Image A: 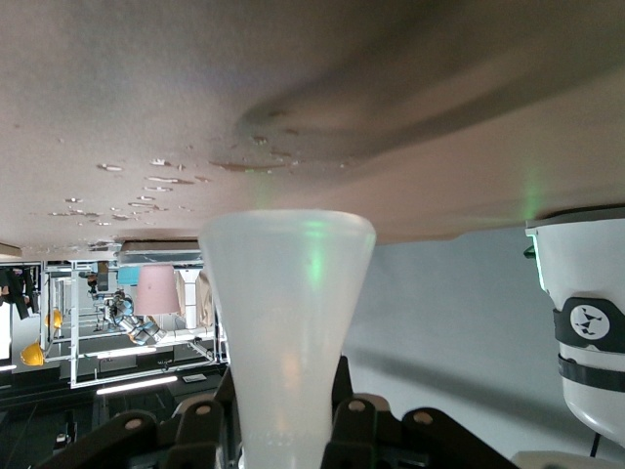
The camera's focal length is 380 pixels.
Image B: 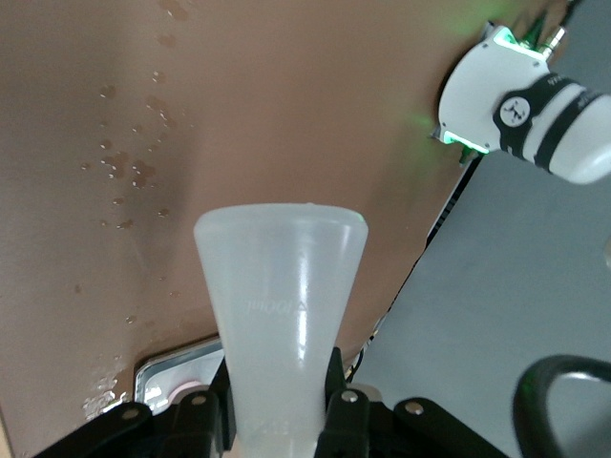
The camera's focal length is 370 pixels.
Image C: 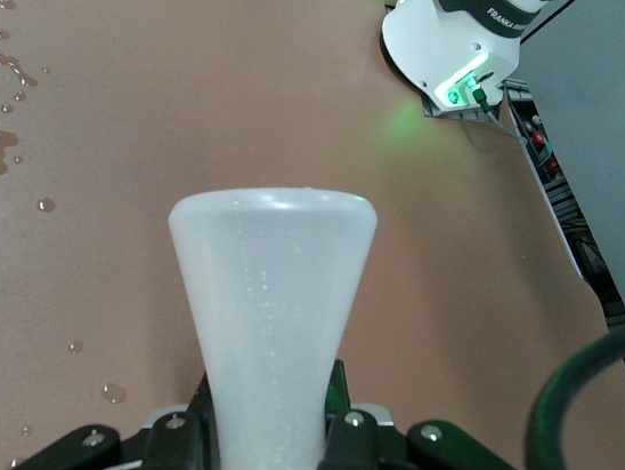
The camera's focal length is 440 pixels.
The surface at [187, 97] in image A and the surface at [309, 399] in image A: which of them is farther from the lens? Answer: the surface at [309, 399] in image A
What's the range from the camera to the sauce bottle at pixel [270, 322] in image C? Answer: Roughly 4.8 inches from the viewpoint.
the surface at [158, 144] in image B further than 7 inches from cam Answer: Yes.
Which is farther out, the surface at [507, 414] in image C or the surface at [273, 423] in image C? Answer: It would be the surface at [507, 414] in image C.
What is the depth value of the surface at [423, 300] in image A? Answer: Approximately 67.7 inches.
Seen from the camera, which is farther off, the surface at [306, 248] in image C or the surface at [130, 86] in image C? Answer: the surface at [130, 86] in image C
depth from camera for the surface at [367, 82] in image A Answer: Maybe 3.8 inches.
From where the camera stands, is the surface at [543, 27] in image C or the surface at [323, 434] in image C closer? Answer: the surface at [323, 434] in image C
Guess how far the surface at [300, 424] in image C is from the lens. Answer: 4.9 inches or so.
